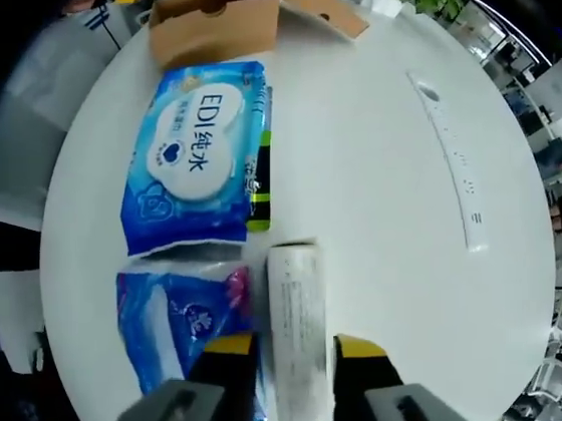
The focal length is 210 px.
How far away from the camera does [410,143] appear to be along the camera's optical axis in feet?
0.664

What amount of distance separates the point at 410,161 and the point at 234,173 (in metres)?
0.182

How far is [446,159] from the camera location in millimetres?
203

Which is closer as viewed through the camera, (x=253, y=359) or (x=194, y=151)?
(x=253, y=359)

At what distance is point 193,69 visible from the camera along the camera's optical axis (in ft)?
0.528

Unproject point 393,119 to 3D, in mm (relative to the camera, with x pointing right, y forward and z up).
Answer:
(131, 211, 114)

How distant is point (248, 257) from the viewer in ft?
0.518

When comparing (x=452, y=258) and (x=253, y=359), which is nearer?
(x=253, y=359)

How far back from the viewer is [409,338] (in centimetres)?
14.2

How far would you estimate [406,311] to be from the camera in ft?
0.493

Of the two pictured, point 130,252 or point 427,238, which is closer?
point 130,252

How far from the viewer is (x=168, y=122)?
149 millimetres

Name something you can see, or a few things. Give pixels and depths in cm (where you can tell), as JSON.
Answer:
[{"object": "table", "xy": [386, 190], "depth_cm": 18.2}, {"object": "box", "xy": [227, 19]}]

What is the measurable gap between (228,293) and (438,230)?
0.205 metres

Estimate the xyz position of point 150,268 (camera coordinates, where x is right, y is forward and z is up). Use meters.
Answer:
(-0.079, 0.105, -0.032)

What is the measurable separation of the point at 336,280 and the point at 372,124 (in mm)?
169

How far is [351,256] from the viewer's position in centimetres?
16.2

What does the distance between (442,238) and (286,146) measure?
0.183 meters
